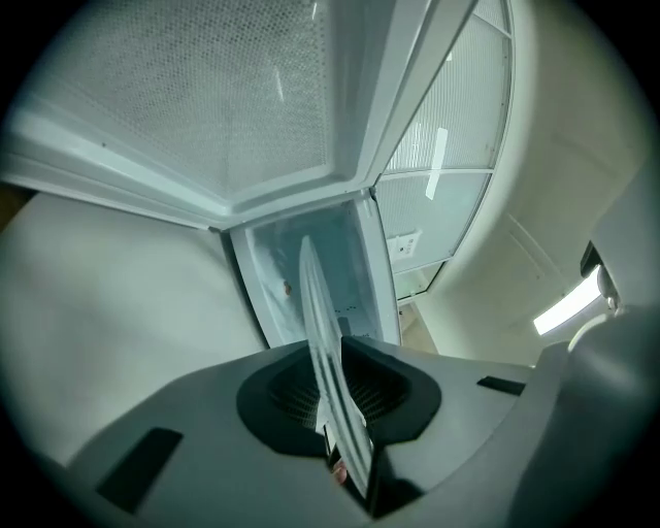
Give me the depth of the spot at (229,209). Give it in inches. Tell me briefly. Along the camera's viewing axis, the spot at (229,209) is 6.7in out.
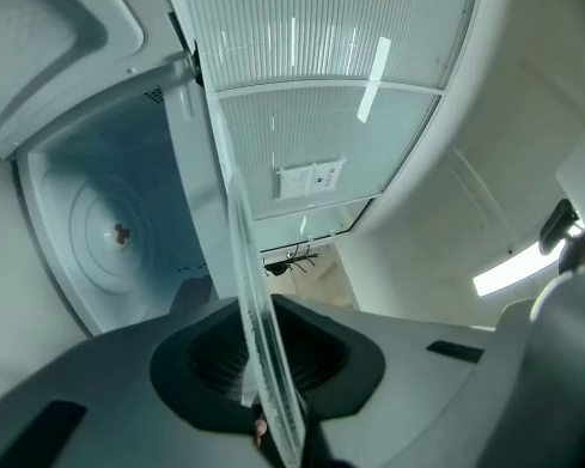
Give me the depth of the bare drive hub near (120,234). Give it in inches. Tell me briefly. Along the camera's viewing axis, the bare drive hub near (120,234) is 8.6in out.
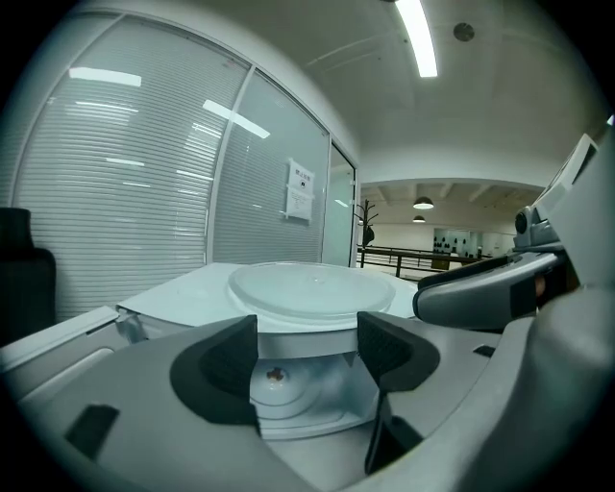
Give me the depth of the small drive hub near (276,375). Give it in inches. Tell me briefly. Along the camera's viewing axis, the small drive hub near (276,375) is 9.4in out.
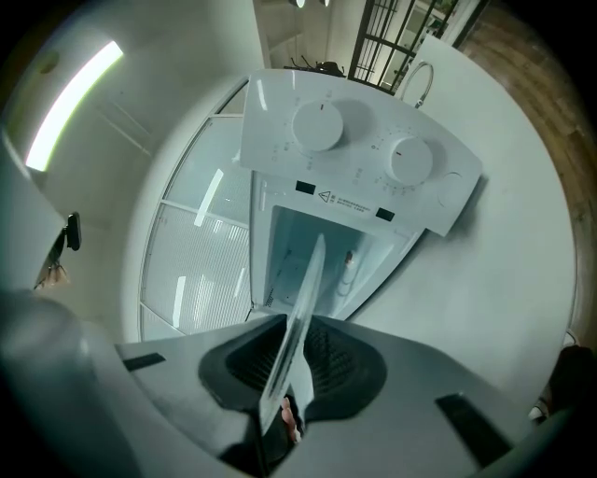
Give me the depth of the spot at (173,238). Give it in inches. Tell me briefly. Along the camera's viewing axis, the spot at (173,238) is 41.5in out.
